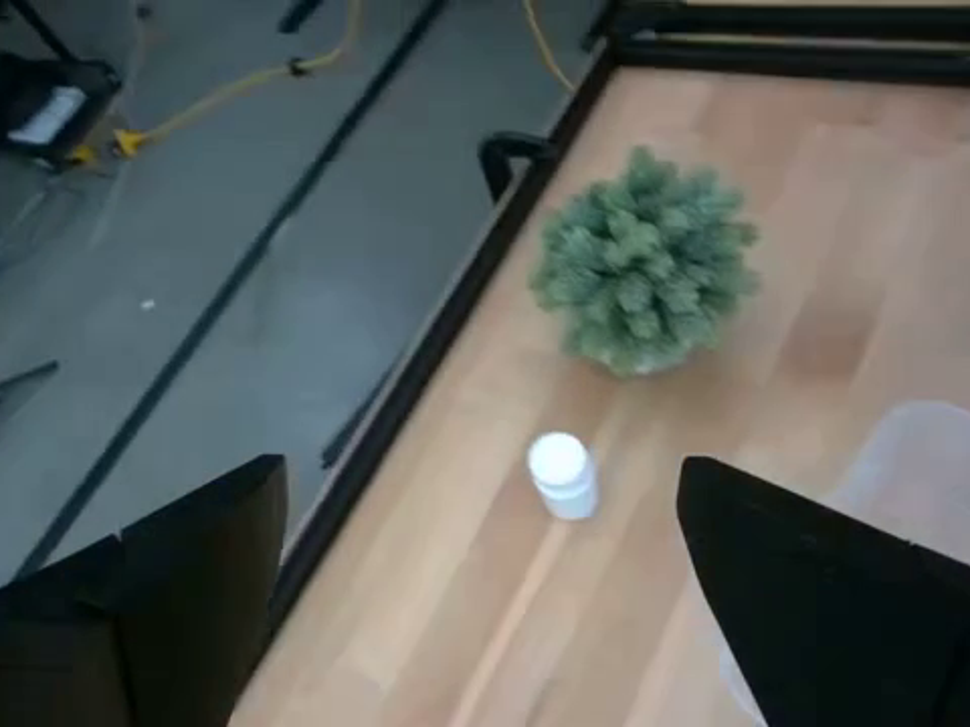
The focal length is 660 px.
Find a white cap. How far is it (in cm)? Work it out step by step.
Pixel: (554, 457)
Edge pixels: (528, 460), (587, 460)
Size in pixels = 587 - 528 = 59 px
Real size ≈ 3.7 cm
Distance = focal length * real size / size in pixels = 660 * 3.7 / 59 = 41.4 cm
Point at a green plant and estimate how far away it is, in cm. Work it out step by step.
Pixel: (645, 275)
Edge pixels: (566, 332), (741, 195)
Size in pixels = sqrt((741 - 566)^2 + (332 - 195)^2) = 222 px
Real size ≈ 13.8 cm
Distance = focal length * real size / size in pixels = 660 * 13.8 / 222 = 41.0 cm
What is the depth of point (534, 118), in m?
2.000
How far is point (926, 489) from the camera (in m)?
0.398
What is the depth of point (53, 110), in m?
2.858
